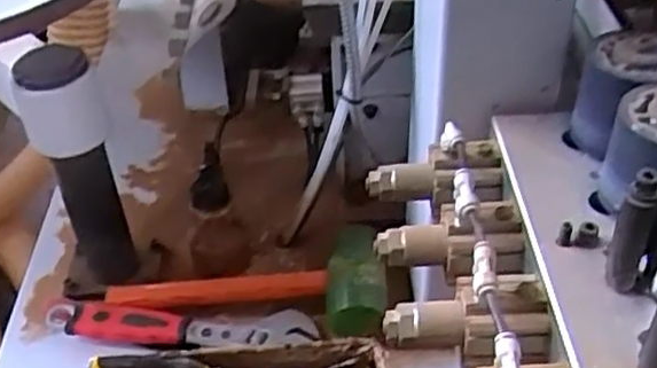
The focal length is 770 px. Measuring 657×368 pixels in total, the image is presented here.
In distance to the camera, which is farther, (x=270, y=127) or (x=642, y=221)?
(x=270, y=127)

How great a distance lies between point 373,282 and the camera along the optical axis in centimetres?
84.4

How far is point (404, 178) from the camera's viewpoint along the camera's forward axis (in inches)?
24.35

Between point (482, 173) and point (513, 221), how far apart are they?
65mm

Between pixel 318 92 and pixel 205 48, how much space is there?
29.6 centimetres

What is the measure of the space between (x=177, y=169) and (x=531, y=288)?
67.1 centimetres

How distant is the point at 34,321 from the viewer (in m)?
0.871

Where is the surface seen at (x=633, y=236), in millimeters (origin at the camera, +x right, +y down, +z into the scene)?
(183, 32, 469)

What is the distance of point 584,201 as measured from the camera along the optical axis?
21.95 inches

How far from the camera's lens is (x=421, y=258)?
22.33 inches

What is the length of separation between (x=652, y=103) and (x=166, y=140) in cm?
78.3

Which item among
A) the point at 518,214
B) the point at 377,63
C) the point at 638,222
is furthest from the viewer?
the point at 377,63

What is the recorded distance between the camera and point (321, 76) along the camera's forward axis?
92.2cm

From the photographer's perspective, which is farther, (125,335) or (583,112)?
(125,335)

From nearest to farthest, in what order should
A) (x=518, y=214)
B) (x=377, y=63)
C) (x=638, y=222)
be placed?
(x=638, y=222) → (x=518, y=214) → (x=377, y=63)

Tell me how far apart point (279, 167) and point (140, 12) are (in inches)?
21.02

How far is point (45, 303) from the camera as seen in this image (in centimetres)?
88.2

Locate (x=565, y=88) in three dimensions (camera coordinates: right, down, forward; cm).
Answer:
(19.3, -7.7, 63.6)

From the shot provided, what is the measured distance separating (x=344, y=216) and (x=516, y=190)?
429 mm

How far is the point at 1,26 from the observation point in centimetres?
69.3

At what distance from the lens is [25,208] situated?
1.658 m

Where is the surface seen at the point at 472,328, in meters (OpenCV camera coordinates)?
(0.092, 0.092, 0.492)

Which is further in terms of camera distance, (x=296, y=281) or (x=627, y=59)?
(x=296, y=281)
